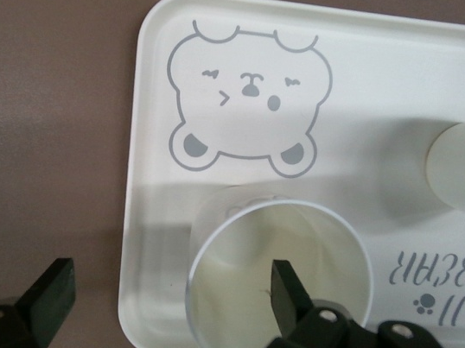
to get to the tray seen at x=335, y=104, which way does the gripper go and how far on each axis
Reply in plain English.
In the end effector's own frame, reaching the tray takes a move of 0.100 meters right, 0.088 meters up and 0.056 meters forward.
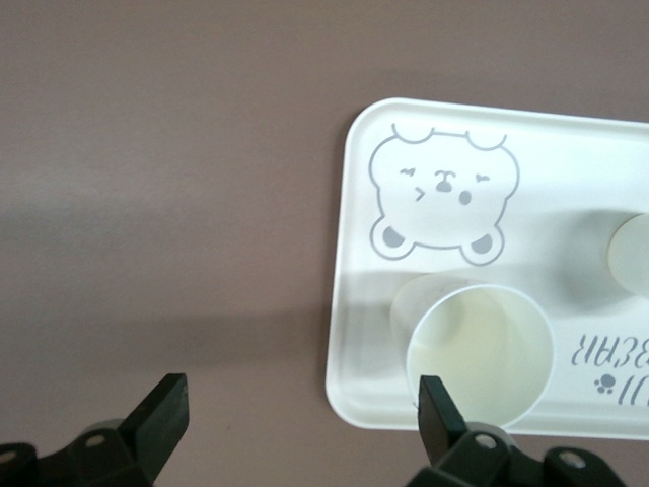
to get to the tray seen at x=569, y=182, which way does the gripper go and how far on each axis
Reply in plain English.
In the end effector's own frame, reaching the tray takes a move of 0.177 meters right, 0.098 meters up and 0.114 meters forward.
